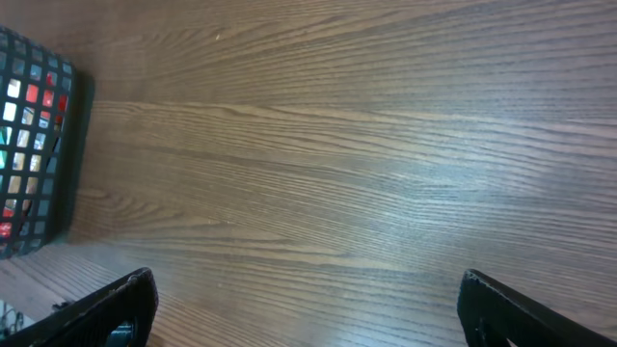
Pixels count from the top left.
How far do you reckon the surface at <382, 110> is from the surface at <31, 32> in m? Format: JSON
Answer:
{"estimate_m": 0.853}
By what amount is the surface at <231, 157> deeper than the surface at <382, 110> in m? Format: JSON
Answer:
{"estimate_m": 0.080}
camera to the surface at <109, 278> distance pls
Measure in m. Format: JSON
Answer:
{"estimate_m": 0.510}
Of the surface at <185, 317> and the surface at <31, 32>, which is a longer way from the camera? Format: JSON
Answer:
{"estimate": "surface at <31, 32>"}
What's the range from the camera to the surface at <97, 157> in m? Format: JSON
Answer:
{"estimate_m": 0.561}
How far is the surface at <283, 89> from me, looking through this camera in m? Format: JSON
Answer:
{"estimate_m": 0.410}
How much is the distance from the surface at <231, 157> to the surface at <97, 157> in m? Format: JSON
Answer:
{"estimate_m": 0.302}
